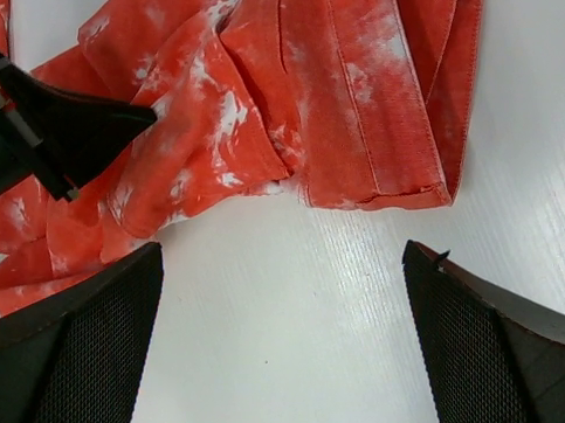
Under 63 centimeters from the camera, point [297, 132]? Write 1 for yes and 0 for no. -> 1
Can you tell if point [459, 136] is more than 70 centimeters away from the camera? Write 1 for yes and 0 for no. -> 0
Which has the lower depth value, point [371, 213] or point [102, 91]? Use a full sentence. -> Out of point [371, 213] and point [102, 91], closest to the camera is point [371, 213].
How far is point [42, 90] from where the picture was taken? (in centimetres) Use a full sentence. -> The depth of point [42, 90] is 29.7 centimeters.
Point [507, 81] or point [440, 325]: which one is nearer the camera? Use a full sentence. -> Comparing how far point [507, 81] and point [440, 325] are from the camera, the nearer is point [440, 325].
Quick check: how far is point [440, 325] from point [42, 90]? (in centimetres) Use a full sentence. -> The actual distance between point [440, 325] and point [42, 90] is close to 28.9 centimeters.
